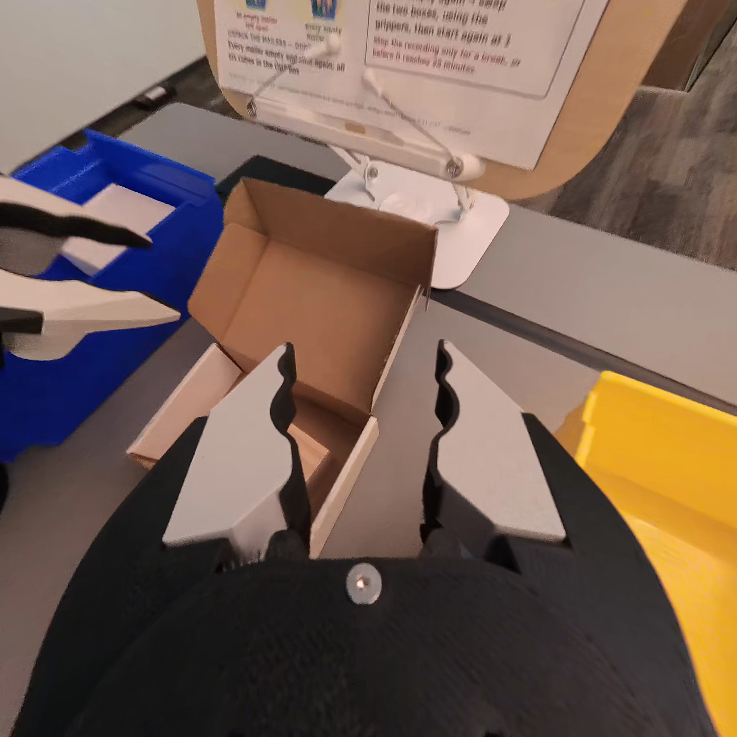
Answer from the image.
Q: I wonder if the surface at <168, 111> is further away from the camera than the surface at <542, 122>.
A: Yes
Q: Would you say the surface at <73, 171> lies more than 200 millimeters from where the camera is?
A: Yes
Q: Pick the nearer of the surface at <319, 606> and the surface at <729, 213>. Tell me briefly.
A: Should be the surface at <319, 606>.
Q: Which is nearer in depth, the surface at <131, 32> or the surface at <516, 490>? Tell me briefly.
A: The surface at <516, 490>, it seems.
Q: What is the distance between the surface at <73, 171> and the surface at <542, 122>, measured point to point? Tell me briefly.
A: I get 480 millimeters.
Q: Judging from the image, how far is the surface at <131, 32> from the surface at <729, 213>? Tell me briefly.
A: About 3519 millimeters.
